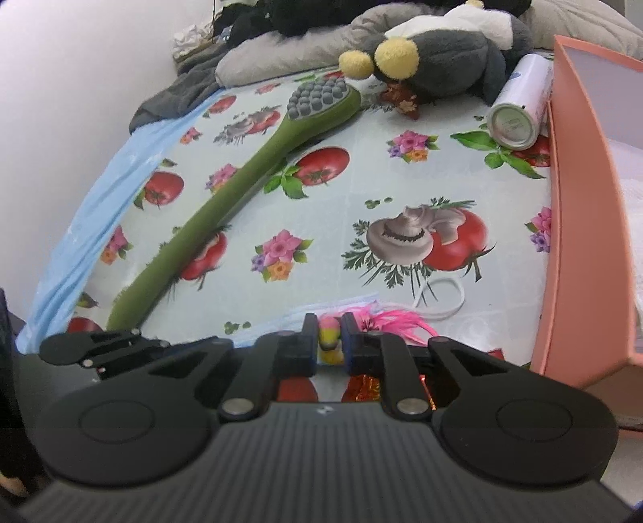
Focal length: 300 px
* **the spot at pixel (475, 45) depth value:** 266 mm
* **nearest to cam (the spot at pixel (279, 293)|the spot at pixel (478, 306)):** the spot at pixel (478, 306)
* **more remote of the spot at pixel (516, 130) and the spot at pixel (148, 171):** the spot at pixel (148, 171)
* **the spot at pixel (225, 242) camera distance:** 313 mm
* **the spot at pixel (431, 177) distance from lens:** 280 mm
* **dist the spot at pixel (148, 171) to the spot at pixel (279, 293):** 438 mm
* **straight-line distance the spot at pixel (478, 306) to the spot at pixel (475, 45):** 308 mm
